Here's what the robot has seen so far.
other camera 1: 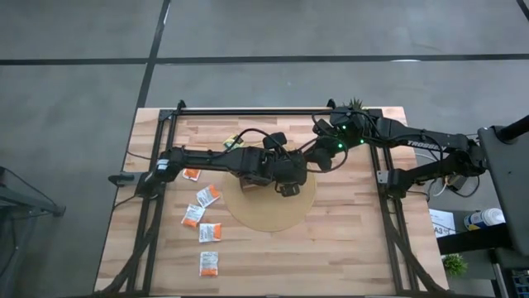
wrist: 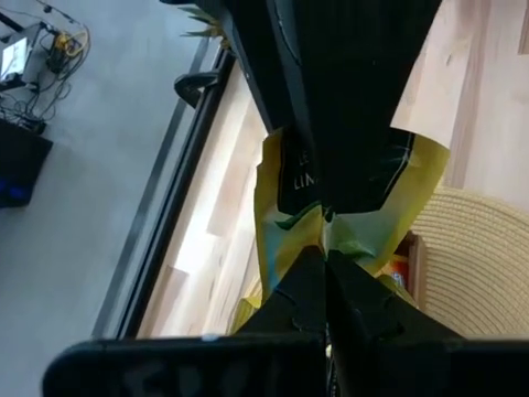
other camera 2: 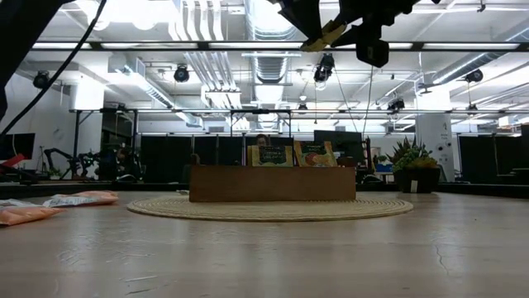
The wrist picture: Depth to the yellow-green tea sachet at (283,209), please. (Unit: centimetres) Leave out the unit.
10.2
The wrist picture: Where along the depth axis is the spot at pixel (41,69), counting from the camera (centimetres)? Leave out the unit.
292.3
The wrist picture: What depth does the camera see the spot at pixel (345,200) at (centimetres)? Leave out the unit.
9.6
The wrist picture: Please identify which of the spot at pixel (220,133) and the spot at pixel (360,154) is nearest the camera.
spot at pixel (360,154)
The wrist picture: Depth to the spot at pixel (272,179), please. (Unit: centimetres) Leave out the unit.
10.0
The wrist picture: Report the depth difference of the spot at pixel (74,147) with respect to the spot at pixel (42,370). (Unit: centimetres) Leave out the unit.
52.7
